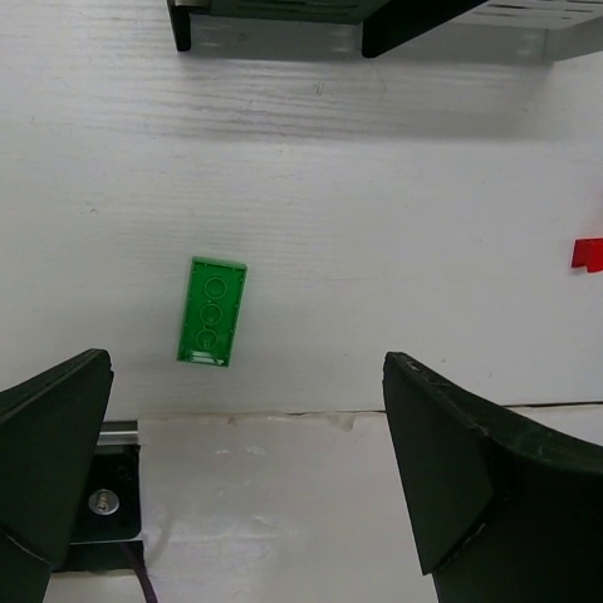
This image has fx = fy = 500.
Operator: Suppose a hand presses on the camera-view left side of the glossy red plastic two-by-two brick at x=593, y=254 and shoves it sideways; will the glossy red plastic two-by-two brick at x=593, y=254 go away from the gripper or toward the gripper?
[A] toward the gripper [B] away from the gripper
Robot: B
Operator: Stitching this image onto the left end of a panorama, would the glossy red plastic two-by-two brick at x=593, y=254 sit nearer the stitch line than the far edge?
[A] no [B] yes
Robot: B
